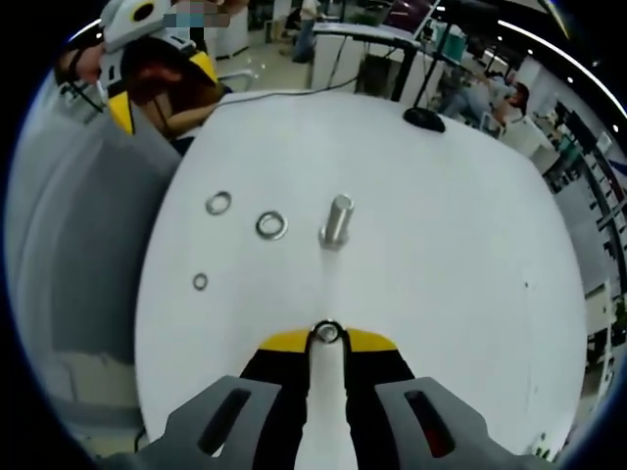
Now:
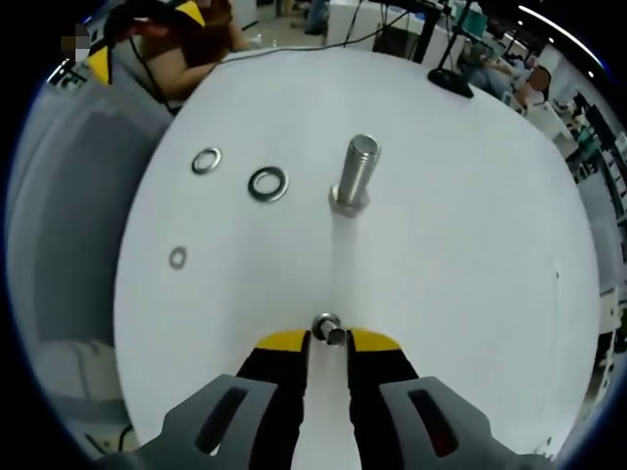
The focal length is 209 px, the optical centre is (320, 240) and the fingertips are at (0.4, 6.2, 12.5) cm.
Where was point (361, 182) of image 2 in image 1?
[342, 227]
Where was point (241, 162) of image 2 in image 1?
[249, 204]
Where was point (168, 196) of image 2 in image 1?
[187, 231]
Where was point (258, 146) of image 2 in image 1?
[259, 189]
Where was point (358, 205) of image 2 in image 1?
[340, 242]
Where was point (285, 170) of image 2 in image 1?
[284, 215]
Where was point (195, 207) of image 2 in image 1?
[212, 241]
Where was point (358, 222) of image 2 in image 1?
[341, 254]
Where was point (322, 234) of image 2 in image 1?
[314, 263]
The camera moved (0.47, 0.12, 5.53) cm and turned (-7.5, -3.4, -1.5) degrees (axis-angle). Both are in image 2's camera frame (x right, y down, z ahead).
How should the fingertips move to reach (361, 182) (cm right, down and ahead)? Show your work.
Match in image 1: (342, 227)
Lens distortion: too large to triangulate
Depth: about 13.2 cm
Right of the camera: about 2.7 cm
Down from the camera: about -3.8 cm
From the fingertips = (right, down, depth) - fingertips = (2.7, -3.8, 13.2) - (0.4, 6.2, 12.5) = (2.3, -10.0, 0.7) cm
Between the fingers? no
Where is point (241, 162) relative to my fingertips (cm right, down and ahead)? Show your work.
Match in image 1: (249, 204)
Lens distortion: too large to triangulate
Depth: about 18.1 cm
Right of the camera: about -7.6 cm
Down from the camera: about -7.5 cm
From the fingertips = (right, down, depth) - fingertips = (-7.6, -7.5, 18.1) - (0.4, 6.2, 12.5) = (-8.0, -13.7, 5.6) cm
Between the fingers? no
